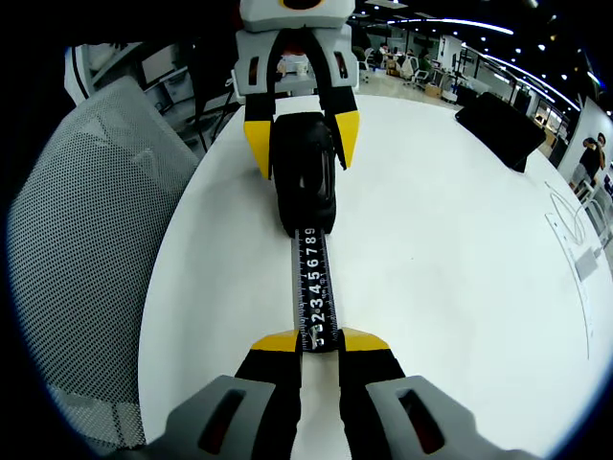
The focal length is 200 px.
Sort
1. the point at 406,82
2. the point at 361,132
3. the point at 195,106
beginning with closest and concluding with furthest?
1. the point at 361,132
2. the point at 195,106
3. the point at 406,82

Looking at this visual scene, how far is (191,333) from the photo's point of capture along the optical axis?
0.121 m

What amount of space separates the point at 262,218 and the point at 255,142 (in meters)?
0.072

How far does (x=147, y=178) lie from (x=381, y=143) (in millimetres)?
326

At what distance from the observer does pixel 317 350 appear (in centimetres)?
11.0

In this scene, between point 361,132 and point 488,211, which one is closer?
point 488,211

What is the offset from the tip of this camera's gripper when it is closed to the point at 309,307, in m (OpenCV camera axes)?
(-0.007, -0.015, 0.001)

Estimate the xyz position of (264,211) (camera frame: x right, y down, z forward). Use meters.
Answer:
(-0.047, -0.023, 0.190)

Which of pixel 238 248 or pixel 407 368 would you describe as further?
pixel 238 248

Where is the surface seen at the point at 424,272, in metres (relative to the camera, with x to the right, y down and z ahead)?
(0.089, 0.030, 0.145)

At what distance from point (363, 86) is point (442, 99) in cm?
183.2

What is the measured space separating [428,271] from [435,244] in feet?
0.098

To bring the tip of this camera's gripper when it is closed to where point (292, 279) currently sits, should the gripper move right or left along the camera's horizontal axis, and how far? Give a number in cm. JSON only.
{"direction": "left", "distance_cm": 2.0}

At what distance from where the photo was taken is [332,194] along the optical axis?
0.478ft

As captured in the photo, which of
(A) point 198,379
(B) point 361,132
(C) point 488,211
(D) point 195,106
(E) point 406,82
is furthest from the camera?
(E) point 406,82

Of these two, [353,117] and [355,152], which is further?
[355,152]

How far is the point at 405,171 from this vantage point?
0.731 ft

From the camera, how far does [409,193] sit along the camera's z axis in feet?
0.655

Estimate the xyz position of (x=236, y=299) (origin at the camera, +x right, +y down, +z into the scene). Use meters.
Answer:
(-0.059, 0.048, 0.139)

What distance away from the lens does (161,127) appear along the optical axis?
20.2 centimetres

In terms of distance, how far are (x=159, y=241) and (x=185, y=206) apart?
0.186 feet

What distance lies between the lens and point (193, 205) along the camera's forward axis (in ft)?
0.667

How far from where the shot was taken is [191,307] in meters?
0.134

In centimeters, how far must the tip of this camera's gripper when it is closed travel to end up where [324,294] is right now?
2.3

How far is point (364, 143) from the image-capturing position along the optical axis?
0.262 m

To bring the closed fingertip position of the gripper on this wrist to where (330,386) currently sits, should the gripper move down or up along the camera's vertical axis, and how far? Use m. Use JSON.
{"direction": "down", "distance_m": 0.033}

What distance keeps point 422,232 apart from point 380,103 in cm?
37.8
